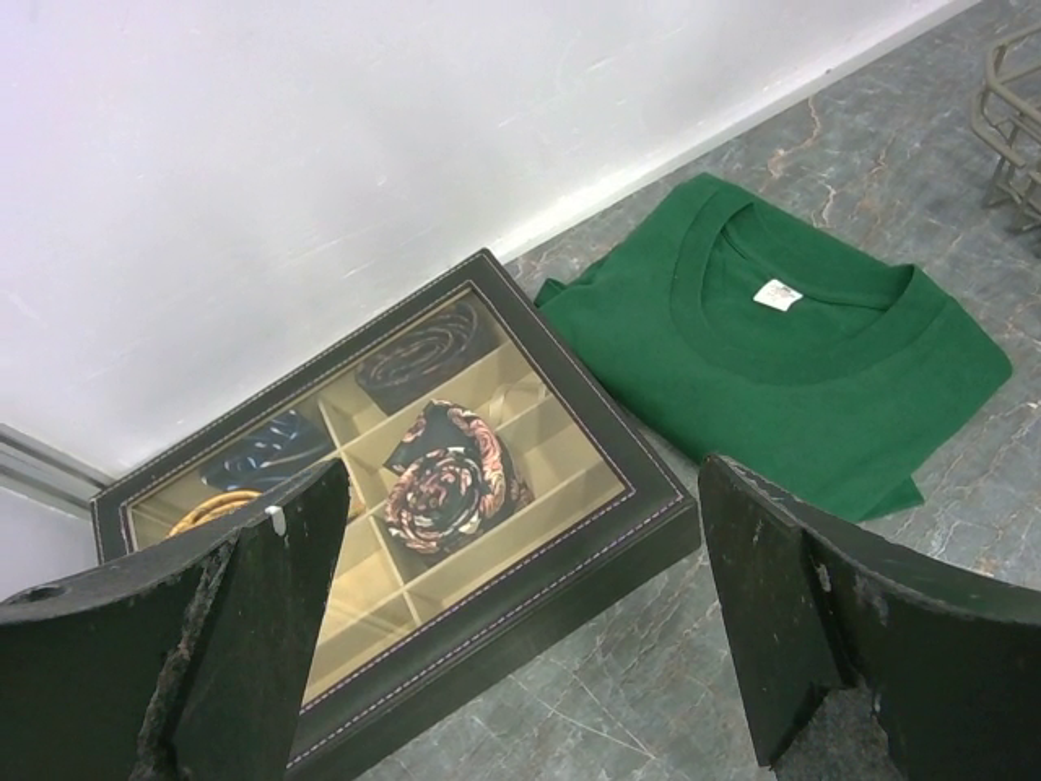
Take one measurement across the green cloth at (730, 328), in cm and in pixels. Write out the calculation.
Physical size ≈ 27.8 cm
Edge pixels: (591, 267), (957, 430)
Size in the image = √((957 − 591)² + (430 − 267)²) = 401 px
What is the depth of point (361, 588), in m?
0.38
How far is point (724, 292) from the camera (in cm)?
46.9
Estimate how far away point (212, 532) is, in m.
0.10
